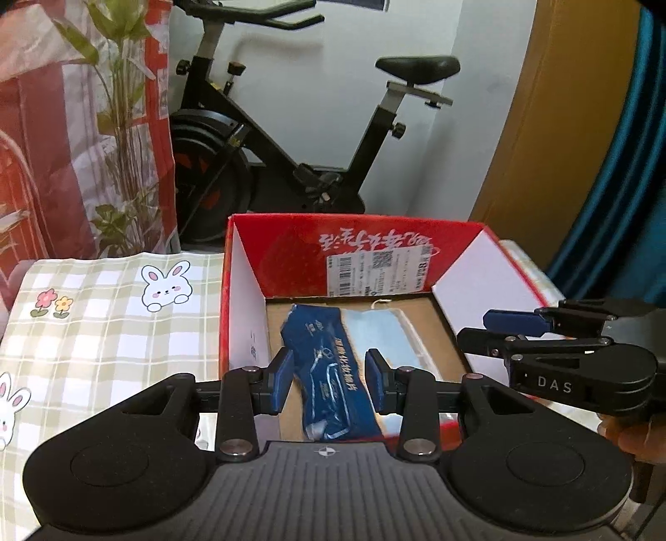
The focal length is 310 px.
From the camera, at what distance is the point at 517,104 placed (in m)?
0.53

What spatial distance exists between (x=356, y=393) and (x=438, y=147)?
3.537 feet

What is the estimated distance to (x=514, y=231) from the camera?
0.71 metres

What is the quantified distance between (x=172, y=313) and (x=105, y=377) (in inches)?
4.69

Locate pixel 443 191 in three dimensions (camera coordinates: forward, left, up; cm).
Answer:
(102.3, -40.9, 32.4)

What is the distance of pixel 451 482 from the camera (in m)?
0.05

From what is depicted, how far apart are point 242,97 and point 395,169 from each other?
2.284ft

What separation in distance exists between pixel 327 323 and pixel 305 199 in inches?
25.32

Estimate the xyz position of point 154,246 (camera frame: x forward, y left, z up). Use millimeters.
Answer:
(812, 513, 105)

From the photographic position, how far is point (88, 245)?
0.53 m

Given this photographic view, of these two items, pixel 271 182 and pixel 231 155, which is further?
pixel 271 182

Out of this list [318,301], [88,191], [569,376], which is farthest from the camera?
[88,191]

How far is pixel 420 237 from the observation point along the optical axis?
35.5cm

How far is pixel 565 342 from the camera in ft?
0.46

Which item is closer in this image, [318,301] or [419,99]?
[318,301]

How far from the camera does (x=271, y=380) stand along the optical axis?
10.2 centimetres

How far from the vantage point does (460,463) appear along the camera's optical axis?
0.05m

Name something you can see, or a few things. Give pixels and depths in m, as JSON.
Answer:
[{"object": "black exercise bike", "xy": [262, 142], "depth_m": 0.904}, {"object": "dark blue packet", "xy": [328, 354], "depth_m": 0.286}, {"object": "checked tablecloth", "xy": [104, 333], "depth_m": 0.306}, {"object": "wooden door", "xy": [561, 124], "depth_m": 0.496}, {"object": "red cardboard box", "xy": [246, 246], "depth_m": 0.316}]
